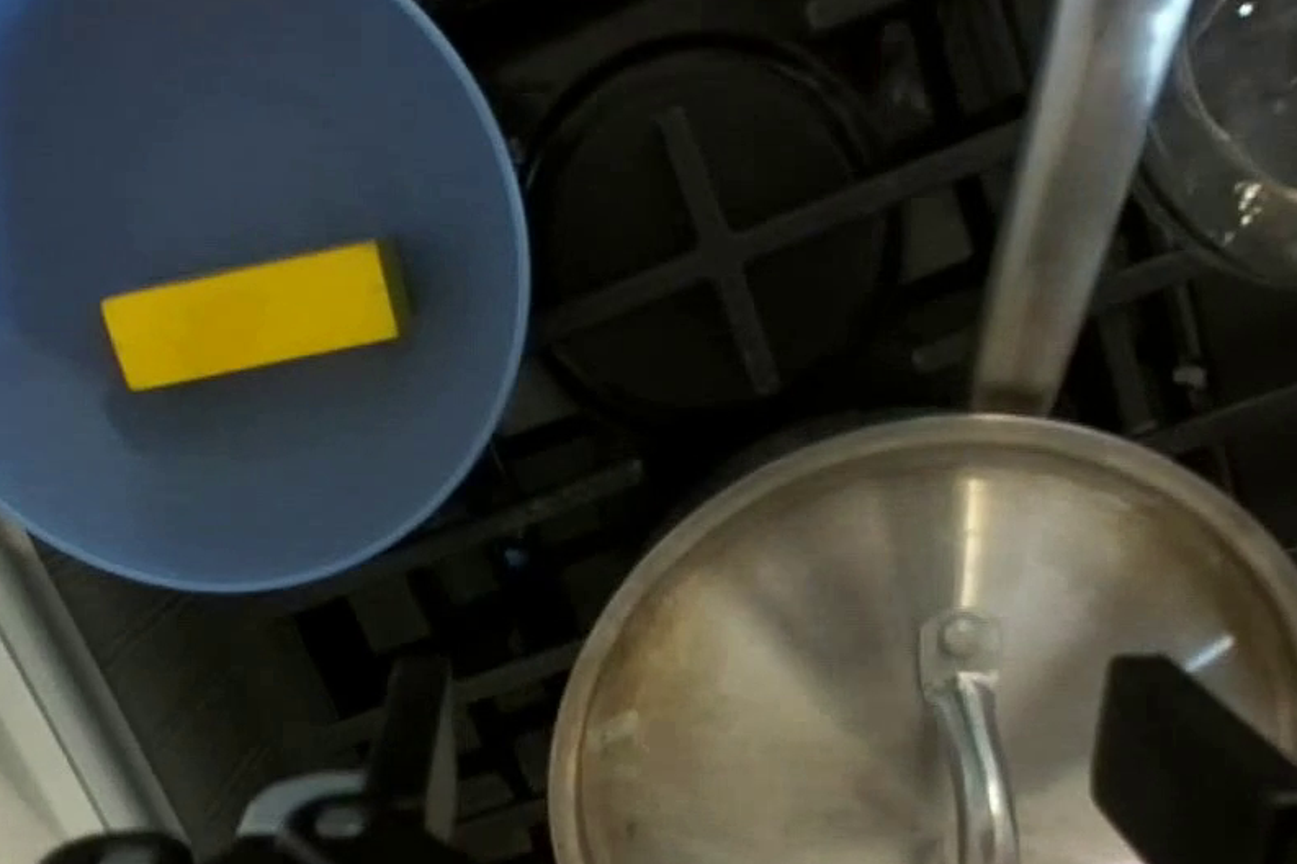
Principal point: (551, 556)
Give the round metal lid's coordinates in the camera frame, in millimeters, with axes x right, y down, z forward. (73, 34, 304)
